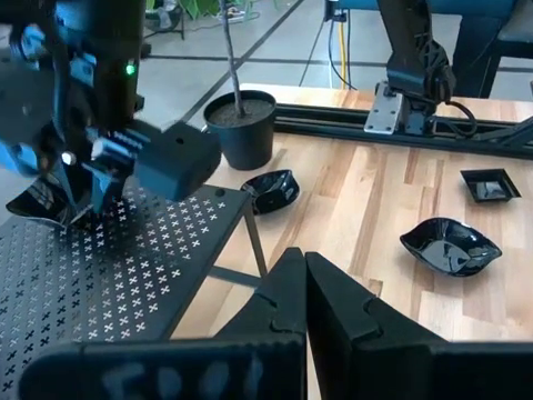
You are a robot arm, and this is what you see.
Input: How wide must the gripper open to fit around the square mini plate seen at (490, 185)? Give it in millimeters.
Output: About 64 mm
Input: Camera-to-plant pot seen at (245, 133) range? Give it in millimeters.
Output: About 560 mm
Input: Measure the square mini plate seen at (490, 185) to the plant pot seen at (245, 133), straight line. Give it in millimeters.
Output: About 364 mm
